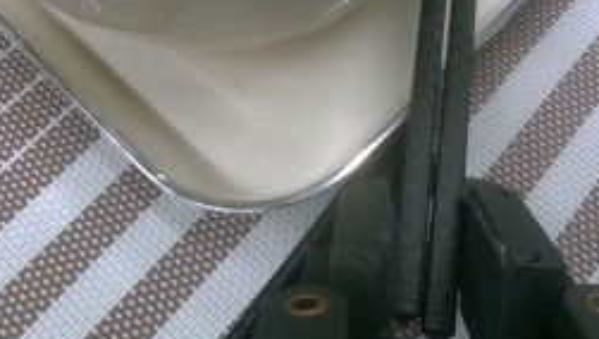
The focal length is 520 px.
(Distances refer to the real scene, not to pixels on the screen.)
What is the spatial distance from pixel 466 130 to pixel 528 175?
0.143 feet

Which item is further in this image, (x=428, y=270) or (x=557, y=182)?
(x=557, y=182)

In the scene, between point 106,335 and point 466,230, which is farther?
point 106,335

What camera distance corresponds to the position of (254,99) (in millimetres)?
134

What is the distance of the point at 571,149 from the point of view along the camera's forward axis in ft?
0.41

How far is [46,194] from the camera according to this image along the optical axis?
0.443 ft

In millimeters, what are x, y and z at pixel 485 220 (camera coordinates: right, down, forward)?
(29, 8, 78)

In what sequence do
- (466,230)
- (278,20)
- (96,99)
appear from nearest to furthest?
(466,230)
(278,20)
(96,99)

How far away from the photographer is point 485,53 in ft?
0.44

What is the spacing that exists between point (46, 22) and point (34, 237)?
57 millimetres

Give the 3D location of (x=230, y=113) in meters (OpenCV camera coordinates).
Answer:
(-0.017, -0.014, 0.133)

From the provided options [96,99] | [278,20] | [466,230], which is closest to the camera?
[466,230]

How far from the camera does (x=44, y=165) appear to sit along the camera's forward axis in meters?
0.14

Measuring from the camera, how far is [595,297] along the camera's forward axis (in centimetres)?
6.3

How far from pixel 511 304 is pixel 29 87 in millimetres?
132

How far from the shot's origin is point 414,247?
0.08 m

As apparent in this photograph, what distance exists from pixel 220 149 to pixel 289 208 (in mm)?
22

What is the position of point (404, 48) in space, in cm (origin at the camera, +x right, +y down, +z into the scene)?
(2.8, -3.2, 13.4)

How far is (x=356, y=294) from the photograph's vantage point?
0.229 ft

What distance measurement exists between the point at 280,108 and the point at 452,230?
0.204ft

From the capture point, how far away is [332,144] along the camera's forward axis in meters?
0.13

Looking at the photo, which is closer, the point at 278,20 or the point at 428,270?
the point at 428,270

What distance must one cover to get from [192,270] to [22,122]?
0.06 metres
